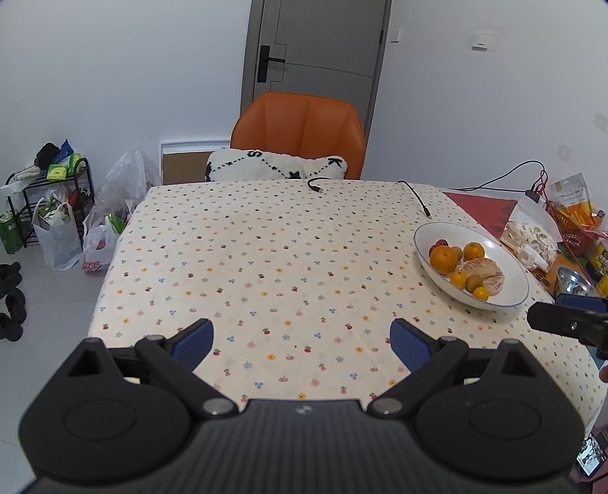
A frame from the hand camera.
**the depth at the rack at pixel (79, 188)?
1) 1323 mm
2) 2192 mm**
1

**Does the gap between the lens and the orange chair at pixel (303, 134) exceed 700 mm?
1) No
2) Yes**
2

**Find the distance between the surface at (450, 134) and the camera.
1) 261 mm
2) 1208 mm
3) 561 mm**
2

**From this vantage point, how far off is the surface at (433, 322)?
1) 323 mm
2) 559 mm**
1

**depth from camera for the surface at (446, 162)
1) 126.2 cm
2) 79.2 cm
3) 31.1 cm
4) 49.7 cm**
1

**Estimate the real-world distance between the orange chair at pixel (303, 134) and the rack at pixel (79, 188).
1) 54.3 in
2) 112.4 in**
1

